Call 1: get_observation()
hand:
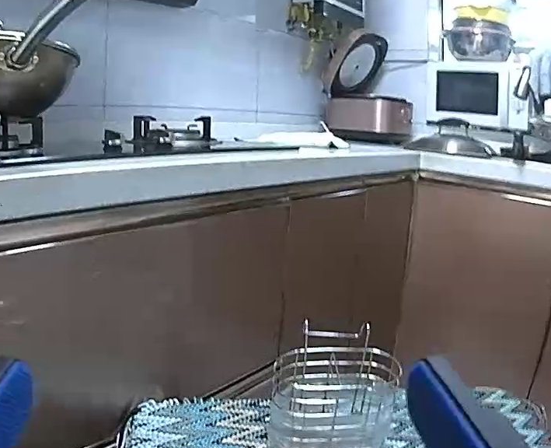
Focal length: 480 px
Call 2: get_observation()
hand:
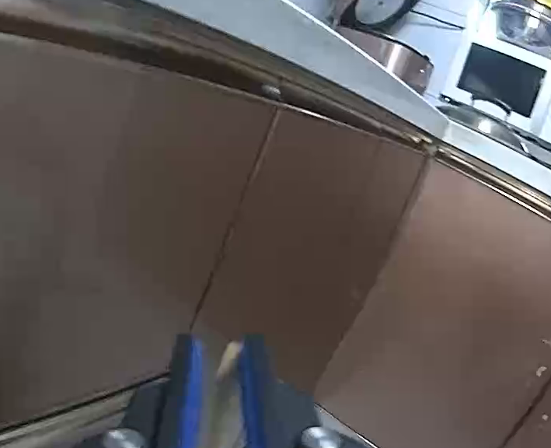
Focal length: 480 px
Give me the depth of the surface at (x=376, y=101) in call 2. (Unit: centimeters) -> 56.9
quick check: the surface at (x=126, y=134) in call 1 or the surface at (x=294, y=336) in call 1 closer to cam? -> surface at (x=294, y=336) in call 1
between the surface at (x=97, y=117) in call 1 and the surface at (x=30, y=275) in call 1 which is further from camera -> surface at (x=97, y=117) in call 1
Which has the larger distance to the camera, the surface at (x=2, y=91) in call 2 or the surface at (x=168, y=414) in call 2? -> surface at (x=2, y=91) in call 2
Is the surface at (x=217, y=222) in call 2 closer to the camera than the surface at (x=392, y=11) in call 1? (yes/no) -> yes
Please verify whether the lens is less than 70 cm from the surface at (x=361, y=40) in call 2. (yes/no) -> no
